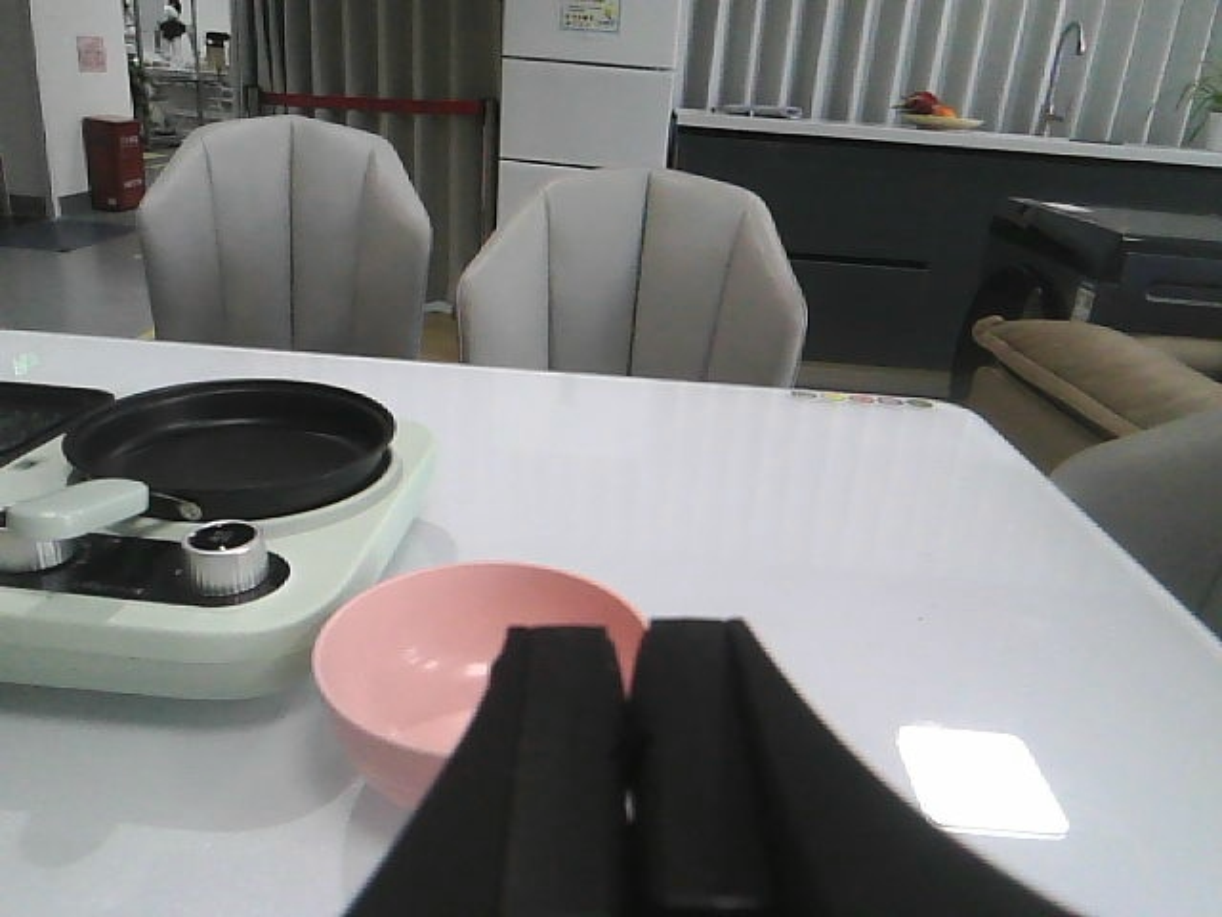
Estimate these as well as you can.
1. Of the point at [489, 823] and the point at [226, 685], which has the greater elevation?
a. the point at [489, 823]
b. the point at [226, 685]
a. the point at [489, 823]
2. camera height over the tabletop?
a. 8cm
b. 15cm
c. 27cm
c. 27cm
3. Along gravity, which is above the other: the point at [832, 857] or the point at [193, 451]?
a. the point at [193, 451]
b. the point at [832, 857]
b. the point at [832, 857]
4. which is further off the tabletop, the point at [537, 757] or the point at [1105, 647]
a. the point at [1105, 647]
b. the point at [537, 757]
b. the point at [537, 757]
